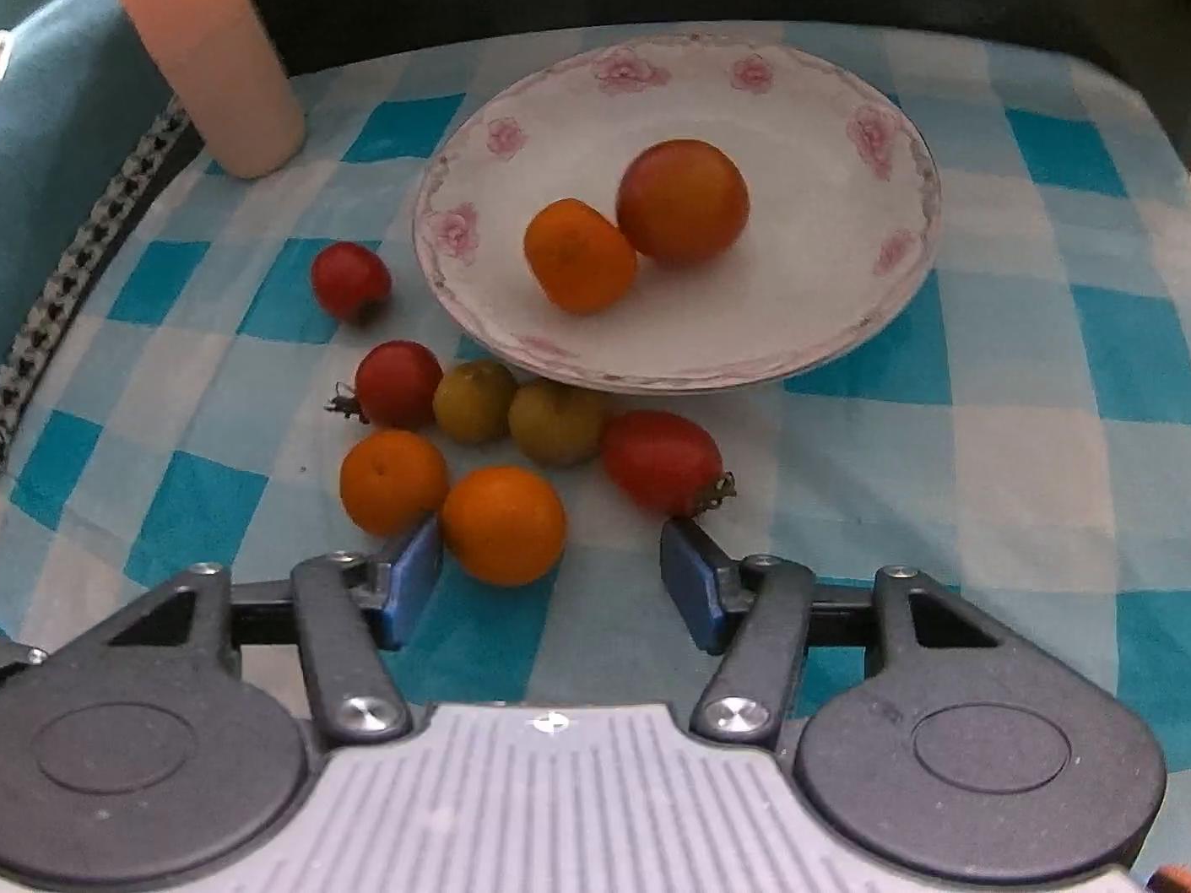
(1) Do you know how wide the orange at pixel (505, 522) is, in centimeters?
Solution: 2.7 cm
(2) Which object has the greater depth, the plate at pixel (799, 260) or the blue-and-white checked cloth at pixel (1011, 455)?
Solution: The plate
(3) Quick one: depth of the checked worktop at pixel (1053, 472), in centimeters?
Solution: 14.3 cm
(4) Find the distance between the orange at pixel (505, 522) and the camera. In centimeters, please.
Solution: 13.1 cm
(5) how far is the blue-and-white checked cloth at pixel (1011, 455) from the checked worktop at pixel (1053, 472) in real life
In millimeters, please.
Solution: 16 mm
